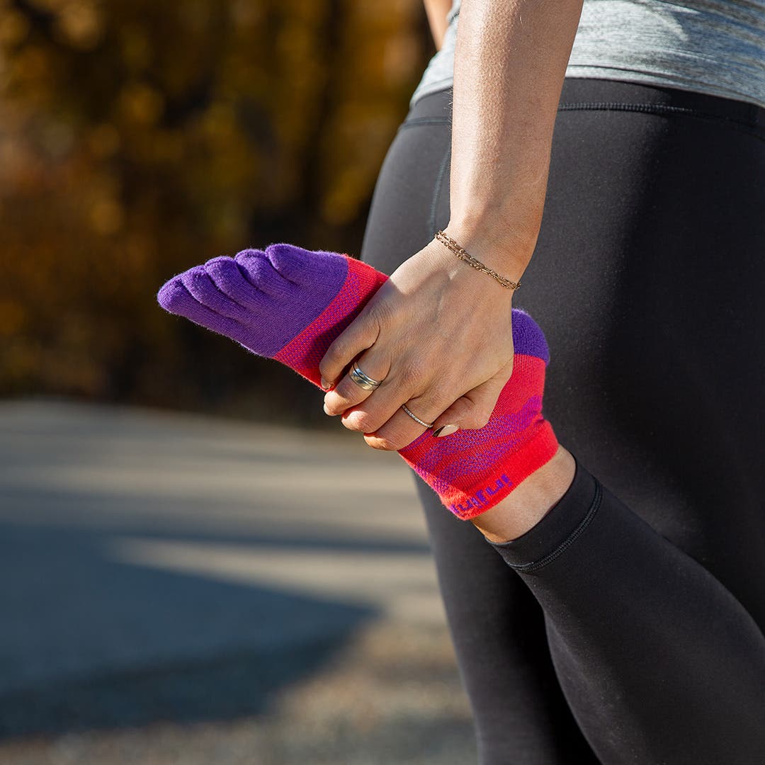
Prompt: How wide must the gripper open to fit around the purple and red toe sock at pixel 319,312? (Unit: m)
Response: The purple and red toe sock at pixel 319,312 has a width of 0.075m.

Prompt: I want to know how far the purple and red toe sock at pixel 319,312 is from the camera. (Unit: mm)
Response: The estimated depth of the purple and red toe sock at pixel 319,312 from the camera is 945mm.

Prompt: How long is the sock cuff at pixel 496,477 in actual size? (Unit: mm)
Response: The true length of the sock cuff at pixel 496,477, not its pixel size, is 79mm.

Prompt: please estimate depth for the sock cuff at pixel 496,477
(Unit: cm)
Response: From the viewpoint of this photo, the sock cuff at pixel 496,477 is 99.6cm away.

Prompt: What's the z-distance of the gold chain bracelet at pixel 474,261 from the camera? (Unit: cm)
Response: Along the camera's viewing axis, the gold chain bracelet at pixel 474,261 is 94.2cm out.

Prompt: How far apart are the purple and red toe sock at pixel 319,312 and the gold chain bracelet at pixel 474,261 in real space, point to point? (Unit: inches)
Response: The segment joining the purple and red toe sock at pixel 319,312 and the gold chain bracelet at pixel 474,261 has a length of 3.7in.

